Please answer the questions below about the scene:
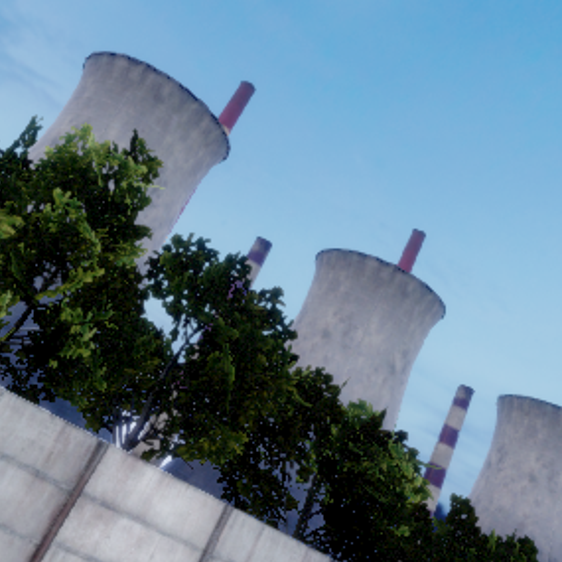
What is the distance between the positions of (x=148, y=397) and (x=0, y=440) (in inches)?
277

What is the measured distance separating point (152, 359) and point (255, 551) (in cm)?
551

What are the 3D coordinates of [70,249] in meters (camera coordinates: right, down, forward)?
(-4.84, -0.81, 14.49)

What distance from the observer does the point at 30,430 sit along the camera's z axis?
11.4m

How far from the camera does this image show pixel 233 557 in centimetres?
1346

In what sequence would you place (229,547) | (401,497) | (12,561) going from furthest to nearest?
(401,497) → (229,547) → (12,561)

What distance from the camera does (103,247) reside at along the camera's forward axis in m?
15.1

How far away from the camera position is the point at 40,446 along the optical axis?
37.6 feet

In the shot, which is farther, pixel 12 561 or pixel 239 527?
pixel 239 527

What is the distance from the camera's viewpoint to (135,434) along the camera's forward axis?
17654mm

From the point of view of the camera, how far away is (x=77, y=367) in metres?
15.3

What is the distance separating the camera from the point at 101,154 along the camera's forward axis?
50.1ft

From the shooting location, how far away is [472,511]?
23745 mm

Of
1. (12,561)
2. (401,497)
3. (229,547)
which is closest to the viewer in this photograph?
(12,561)

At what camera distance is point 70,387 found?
15.7 meters

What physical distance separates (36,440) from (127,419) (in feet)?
23.6

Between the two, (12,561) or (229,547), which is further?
(229,547)

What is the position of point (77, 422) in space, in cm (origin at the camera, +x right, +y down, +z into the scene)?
(-2244, 1514, 7211)

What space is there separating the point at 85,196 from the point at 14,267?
3506mm

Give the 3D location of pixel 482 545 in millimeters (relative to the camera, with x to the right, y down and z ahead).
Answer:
(7184, 9238, 23788)

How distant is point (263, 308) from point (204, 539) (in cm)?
647

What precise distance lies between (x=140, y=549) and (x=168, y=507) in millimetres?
836
